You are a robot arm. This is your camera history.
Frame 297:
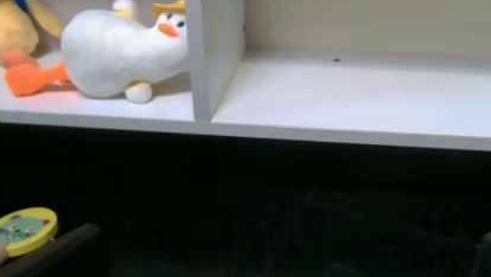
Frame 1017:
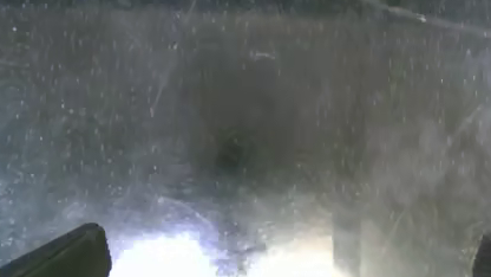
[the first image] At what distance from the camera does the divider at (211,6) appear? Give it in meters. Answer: 0.30 metres
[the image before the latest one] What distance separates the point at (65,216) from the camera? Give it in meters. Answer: 0.37 metres
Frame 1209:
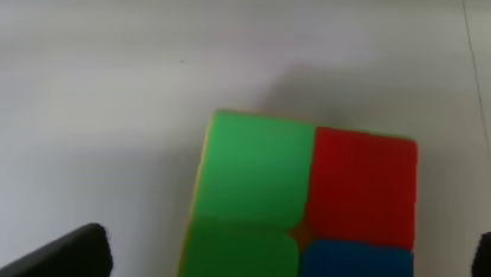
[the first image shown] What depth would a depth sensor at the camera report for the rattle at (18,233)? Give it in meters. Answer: 0.32 metres
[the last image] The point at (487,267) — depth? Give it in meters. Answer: 0.09 metres
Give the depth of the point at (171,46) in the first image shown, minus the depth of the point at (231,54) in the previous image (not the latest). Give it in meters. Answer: 0.07 metres
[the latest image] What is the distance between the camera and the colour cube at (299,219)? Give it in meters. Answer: 0.10 metres
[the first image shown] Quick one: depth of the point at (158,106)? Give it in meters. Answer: 0.34 metres
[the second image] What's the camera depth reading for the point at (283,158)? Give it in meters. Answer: 0.25 metres
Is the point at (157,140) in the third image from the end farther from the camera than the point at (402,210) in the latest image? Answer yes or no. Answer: yes
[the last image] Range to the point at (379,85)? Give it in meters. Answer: 0.15 metres
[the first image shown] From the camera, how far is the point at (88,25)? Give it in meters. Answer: 0.32 metres
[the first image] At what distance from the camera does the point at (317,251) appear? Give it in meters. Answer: 0.31 metres
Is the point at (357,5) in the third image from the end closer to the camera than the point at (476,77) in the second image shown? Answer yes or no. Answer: no
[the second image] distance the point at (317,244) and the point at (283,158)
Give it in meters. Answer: 0.06 metres
